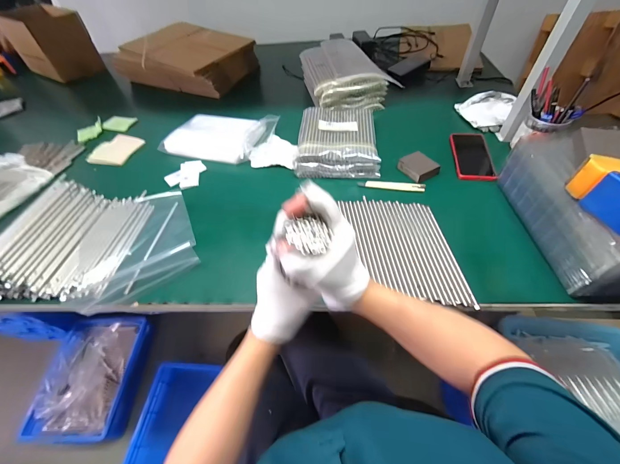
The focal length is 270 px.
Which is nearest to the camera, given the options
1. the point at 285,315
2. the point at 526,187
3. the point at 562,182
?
the point at 285,315

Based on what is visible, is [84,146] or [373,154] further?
[84,146]

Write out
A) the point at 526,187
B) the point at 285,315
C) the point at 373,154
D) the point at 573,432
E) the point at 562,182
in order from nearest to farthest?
the point at 573,432, the point at 285,315, the point at 562,182, the point at 526,187, the point at 373,154

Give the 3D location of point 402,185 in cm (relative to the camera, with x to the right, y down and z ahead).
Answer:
(20.3, -10.2, 59.9)

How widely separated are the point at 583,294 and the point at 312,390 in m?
0.466

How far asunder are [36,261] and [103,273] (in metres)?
0.115

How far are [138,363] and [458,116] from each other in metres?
1.381

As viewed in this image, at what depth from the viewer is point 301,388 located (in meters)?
0.524

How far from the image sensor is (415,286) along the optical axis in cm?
45.0

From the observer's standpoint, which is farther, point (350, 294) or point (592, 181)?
point (592, 181)

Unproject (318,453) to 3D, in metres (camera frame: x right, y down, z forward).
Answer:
(0.008, 0.200, 0.245)

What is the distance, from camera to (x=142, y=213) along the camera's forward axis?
1.937 ft

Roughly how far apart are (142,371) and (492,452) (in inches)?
48.18

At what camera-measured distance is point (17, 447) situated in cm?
126.9

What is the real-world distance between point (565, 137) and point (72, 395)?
1.510 m

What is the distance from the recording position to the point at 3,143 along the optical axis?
3.171 ft

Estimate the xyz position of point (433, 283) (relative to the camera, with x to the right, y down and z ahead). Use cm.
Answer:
(20.4, 8.6, 44.9)

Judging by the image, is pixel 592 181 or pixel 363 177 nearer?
pixel 592 181

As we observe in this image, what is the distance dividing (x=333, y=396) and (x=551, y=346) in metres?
0.564

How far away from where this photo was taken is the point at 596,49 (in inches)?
57.29

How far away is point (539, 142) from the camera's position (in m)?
0.493

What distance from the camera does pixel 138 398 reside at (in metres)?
1.035

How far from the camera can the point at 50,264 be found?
19.73 inches
